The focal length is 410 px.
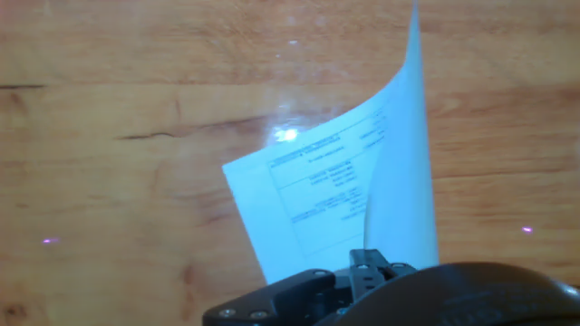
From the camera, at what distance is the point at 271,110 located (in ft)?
1.34

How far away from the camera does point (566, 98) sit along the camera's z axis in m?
0.38

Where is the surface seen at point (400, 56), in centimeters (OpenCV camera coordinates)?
(10.3, -10.6, 40.4)

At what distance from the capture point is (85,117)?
431 millimetres

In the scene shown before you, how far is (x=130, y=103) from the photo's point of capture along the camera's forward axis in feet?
1.40

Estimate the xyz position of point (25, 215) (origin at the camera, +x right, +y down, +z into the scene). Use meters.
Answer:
(-0.276, 0.051, 0.420)

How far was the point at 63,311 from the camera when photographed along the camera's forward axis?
399 mm

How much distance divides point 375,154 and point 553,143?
0.521 ft

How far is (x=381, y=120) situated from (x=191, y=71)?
0.20 meters

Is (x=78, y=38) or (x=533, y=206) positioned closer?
(x=533, y=206)

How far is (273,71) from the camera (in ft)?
1.37

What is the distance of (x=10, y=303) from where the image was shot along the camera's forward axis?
406 millimetres

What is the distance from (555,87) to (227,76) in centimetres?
31.5

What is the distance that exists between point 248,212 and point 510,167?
0.24 metres

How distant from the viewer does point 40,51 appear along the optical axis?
0.45 metres

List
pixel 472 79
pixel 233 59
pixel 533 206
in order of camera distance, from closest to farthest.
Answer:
1. pixel 533 206
2. pixel 472 79
3. pixel 233 59

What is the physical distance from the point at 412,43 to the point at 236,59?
177 mm

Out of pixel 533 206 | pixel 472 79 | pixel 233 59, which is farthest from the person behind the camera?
pixel 233 59

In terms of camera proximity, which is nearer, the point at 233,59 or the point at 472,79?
the point at 472,79

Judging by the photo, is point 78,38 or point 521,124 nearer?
point 521,124

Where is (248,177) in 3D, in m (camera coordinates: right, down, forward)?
(-0.046, 0.013, 0.401)

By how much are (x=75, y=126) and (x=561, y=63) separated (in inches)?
19.06

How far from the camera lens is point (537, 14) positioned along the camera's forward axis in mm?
396
